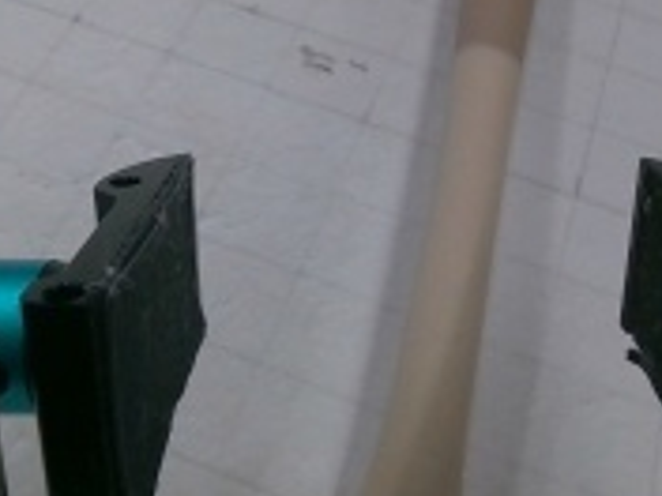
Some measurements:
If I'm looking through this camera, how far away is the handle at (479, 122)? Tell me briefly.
17.7 cm.
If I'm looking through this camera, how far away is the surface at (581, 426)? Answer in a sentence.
The surface at (581, 426) sits about 15.3 cm away.
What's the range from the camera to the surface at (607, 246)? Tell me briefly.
About 17.0 cm.
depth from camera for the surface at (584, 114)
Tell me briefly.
Close to 18.5 cm.
